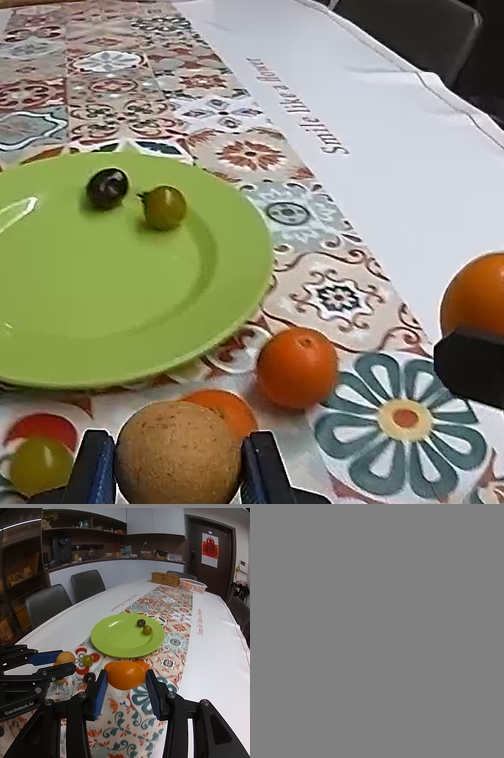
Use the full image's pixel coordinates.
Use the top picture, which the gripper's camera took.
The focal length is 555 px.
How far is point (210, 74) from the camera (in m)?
0.61
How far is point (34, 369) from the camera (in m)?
0.26
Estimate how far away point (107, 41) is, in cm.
71.2
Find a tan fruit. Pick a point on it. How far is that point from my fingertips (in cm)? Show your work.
Where the fingertips would meet: at (176, 450), depth ≈ 13.1 cm
Tan fruit: at (180, 461), depth ≈ 10.9 cm
Ahead = object depth - fingertip depth = 10.9 - 13.1 = -2.2 cm
Right of the fingertips ≈ 0.1 cm
Down from the fingertips ≈ -0.4 cm
Straight-line distance = sqrt(ahead^2 + right^2 + down^2) = sqrt((-2.2)^2 + 0.1^2 + (-0.4)^2) = 2.2 cm
